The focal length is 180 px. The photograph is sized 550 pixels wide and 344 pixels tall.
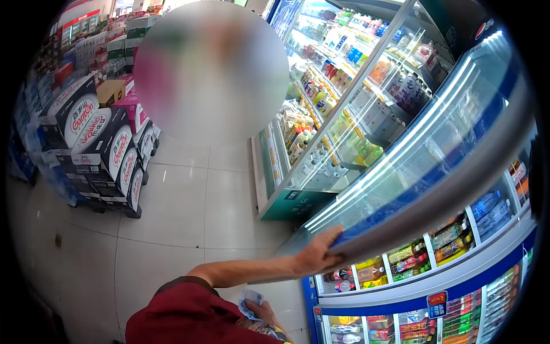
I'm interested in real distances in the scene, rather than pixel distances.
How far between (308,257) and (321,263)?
3.3 cm

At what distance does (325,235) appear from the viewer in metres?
0.386

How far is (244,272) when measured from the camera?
353 mm

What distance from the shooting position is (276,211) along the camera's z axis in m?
1.297

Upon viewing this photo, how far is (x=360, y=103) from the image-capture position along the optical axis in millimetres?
864

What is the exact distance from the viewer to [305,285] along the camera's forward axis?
3.936 ft

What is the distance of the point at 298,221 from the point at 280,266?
3.792 ft

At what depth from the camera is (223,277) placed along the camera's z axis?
1.113 feet

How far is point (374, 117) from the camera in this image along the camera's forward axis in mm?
787

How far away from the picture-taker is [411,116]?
0.701 m

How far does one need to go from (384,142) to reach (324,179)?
0.465 m

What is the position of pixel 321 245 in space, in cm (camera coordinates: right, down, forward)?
(10.4, 14.9, 36.1)

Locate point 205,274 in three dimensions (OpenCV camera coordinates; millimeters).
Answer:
(-151, 210, 324)

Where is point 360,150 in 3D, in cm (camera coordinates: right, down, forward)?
(49.3, -15.9, 90.8)

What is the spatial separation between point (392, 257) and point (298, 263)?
74.0 centimetres

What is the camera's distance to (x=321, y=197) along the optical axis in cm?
127.1
